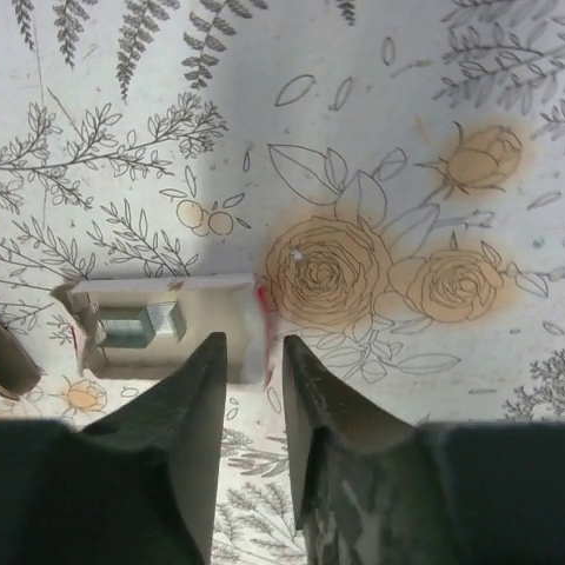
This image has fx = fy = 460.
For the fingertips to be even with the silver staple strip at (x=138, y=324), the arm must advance 1.5 centimetres.
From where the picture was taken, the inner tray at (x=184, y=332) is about 16.9 centimetres away.
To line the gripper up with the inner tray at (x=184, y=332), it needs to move 2.6 centimetres left.
